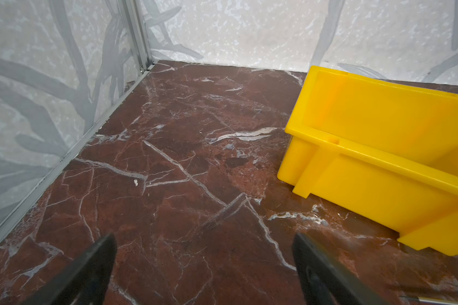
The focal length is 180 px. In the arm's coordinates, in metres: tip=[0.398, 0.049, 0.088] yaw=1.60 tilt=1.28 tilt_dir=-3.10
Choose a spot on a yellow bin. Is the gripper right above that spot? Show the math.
Yellow bin: pixel (377, 153)
Where the gripper would land: (208, 280)
Error right in the image: about 0.122 m
Error up in the image: about 0.053 m
Image right, in the arm's axes = (cos(yaw), sin(yaw)) = (cos(1.60), sin(1.60)) = (-0.029, 1.000)
Image up, in the arm's axes = (-sin(yaw), cos(yaw)) = (-1.000, -0.029)
Move = error right * image right + error up * image up = 0.122 * (-0.029, 1.000) + 0.053 * (-1.000, -0.029) = (-0.057, 0.120) m
Target = tip + move = (0.398, 0.049) + (-0.057, 0.120) = (0.341, 0.169) m
Distance to move = sqrt((-0.057)^2 + 0.120^2) = 0.133 m
Lined up (within 0.02 m)? 0.133 >= 0.02, so no
